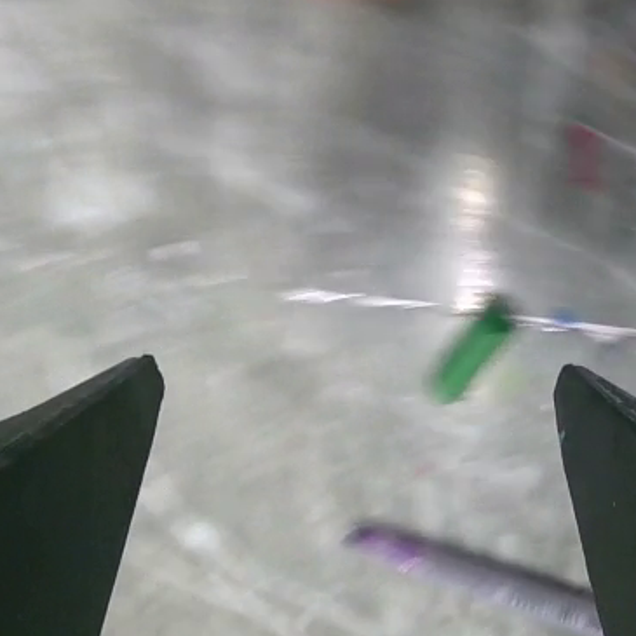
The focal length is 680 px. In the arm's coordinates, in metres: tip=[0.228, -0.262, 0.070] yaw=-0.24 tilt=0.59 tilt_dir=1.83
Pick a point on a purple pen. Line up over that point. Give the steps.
Purple pen: at (563, 605)
Going straight down, the gripper lands at: (428, 289)
Error right in the image ≈ 0.049 m
Error up in the image ≈ -0.107 m
Image right, in the arm's axes = (cos(yaw), sin(yaw)) = (cos(-0.24), sin(-0.24)) = (0.971, -0.238)
Image up, in the arm's axes = (-sin(yaw), cos(yaw)) = (0.238, 0.971)
Move = error right × image right + error up × image up = 0.049 × (0.971, -0.238) + (-0.107) × (0.238, 0.971) = (0.022, -0.116) m
New position = tip + move = (0.228, -0.262) + (0.022, -0.116) = (0.250, -0.378) m
Length of the move = √(0.022² + (-0.116)²) = 0.118 m
Lined up before moving (within 0.02 m)? 0.118 ≥ 0.02, so no
